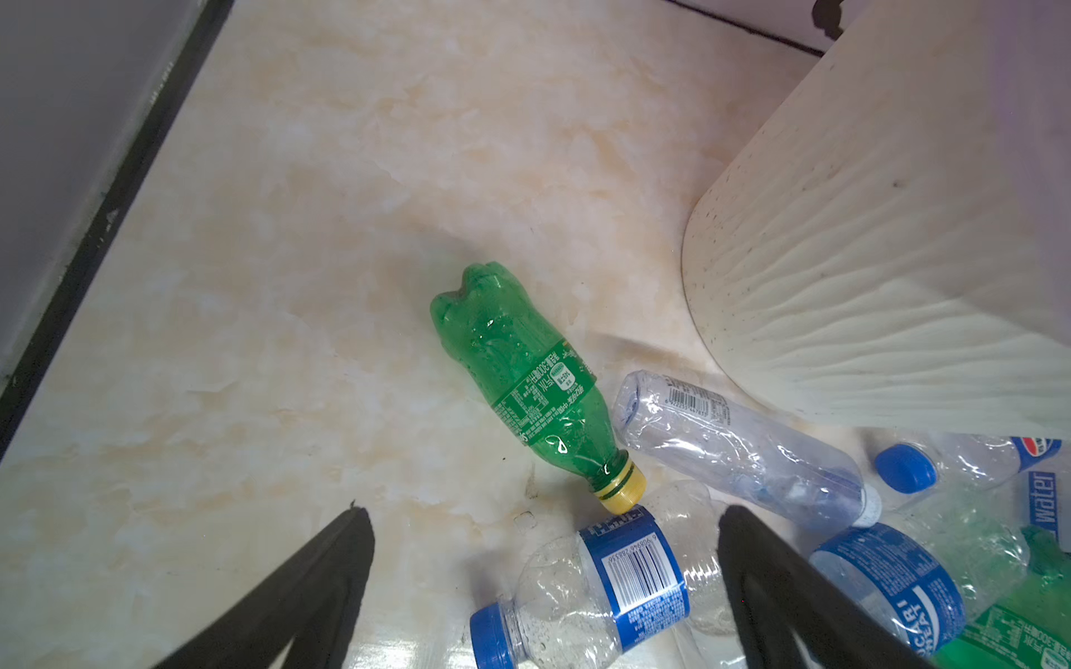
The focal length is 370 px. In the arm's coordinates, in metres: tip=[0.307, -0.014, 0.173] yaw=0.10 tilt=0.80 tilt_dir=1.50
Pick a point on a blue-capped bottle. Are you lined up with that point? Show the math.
Blue-capped bottle: pixel (611, 583)
Spot straight below the gripper: (496, 484)
Offset right in the image ~ 0.057 m
Offset up in the image ~ -0.043 m
Image right, in the arm's axes = (cos(yaw), sin(yaw)) = (cos(0.10), sin(0.10)) = (0.995, 0.100)
Image up, in the arm's axes = (-sin(yaw), cos(yaw)) = (-0.100, 0.995)
Move = offset right * image right + offset up * image up = 0.057 * (0.995, 0.100) + (-0.043) * (-0.100, 0.995) = (0.061, -0.037) m
New position = tip + move = (0.307, -0.014) + (0.061, -0.037) = (0.368, -0.051) m
Distance to move = sqrt(0.061**2 + (-0.037)**2) = 0.071 m
Lined up (within 0.02 m)? 0.071 >= 0.02, so no
